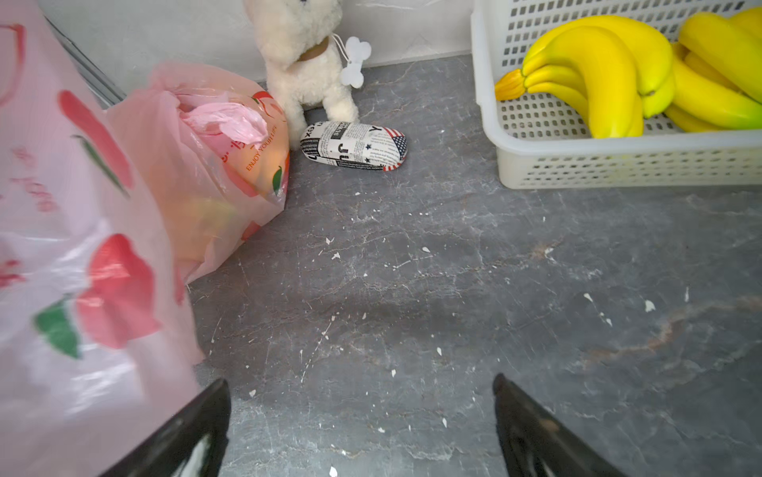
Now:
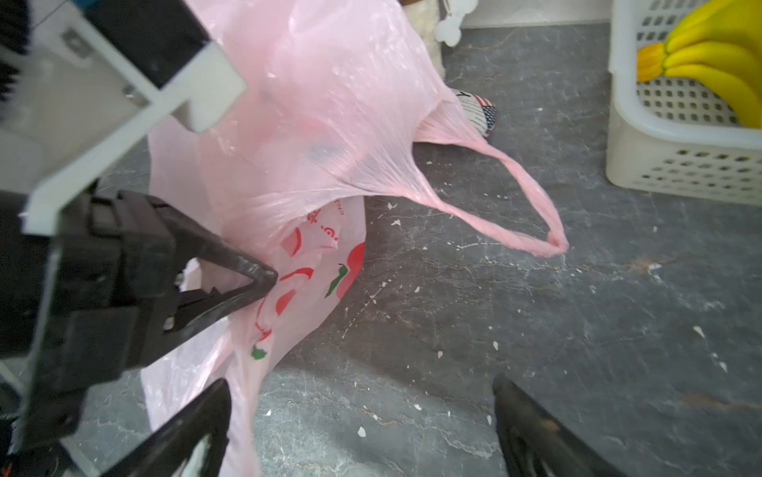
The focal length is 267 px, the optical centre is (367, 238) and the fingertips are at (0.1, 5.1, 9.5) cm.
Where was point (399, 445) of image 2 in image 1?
[370, 474]
